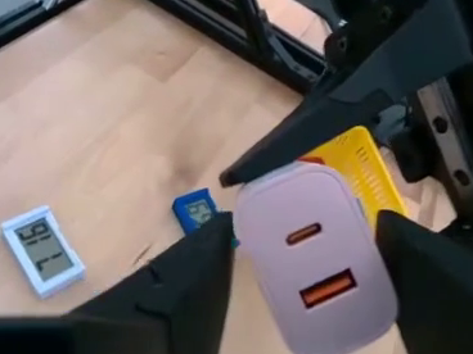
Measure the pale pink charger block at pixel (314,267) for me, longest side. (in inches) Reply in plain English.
Lengthwise, the pale pink charger block at pixel (314,267) comes in at around 1.8 inches.

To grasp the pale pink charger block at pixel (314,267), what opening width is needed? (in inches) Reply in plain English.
A gripper closing on the pale pink charger block at pixel (314,267) needs an opening of about 1.1 inches.

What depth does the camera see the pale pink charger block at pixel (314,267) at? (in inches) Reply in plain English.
Along the camera's viewing axis, the pale pink charger block at pixel (314,267) is 3.7 inches out.

